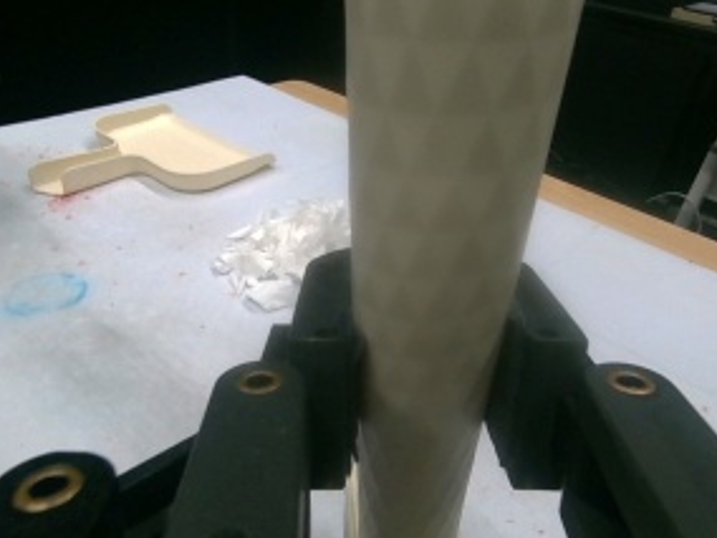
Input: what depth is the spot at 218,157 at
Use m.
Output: 0.55
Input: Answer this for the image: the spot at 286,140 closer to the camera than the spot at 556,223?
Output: no
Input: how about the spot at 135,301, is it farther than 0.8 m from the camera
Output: no
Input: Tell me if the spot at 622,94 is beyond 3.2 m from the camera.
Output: no
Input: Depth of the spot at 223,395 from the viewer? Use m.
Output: 0.07
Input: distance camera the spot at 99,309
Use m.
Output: 0.35
